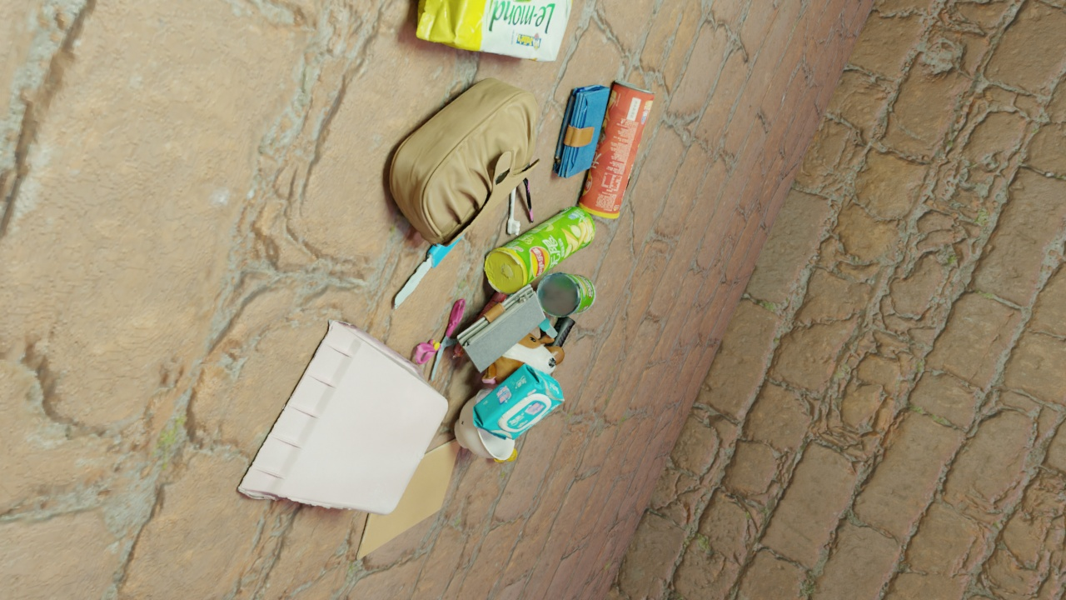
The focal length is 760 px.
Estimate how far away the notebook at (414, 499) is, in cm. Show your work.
Edges: (460, 448), (357, 557)
Real span across the view ≈ 23.7 cm
Span in the image = √((460 - 357)² + (557 - 448)²) = 150 px
Depth = focal length × real span / span in the image = 760 × 23.7 / 150 = 120.1 cm
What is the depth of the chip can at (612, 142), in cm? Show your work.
Edges: (634, 86), (597, 216)
Real span across the view ≈ 22.1 cm
Span in the image = √((634 - 597)² + (216 - 86)²) = 135 px
Depth = focal length × real span / span in the image = 760 × 22.1 / 135 = 124.4 cm
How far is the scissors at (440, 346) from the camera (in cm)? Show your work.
Edges: (463, 299), (422, 365)
Real span across the view ≈ 11.0 cm
Span in the image = √((463 - 422)² + (365 - 299)²) = 78 px
Depth = focal length × real span / span in the image = 760 × 11.0 / 78 = 107.2 cm
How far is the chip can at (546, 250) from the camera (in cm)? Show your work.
Edges: (487, 280), (593, 219)
Real span across the view ≈ 18.8 cm
Span in the image = √((593 - 487)² + (280 - 219)²) = 122 px
Depth = focal length × real span / span in the image = 760 × 18.8 / 122 = 117.1 cm
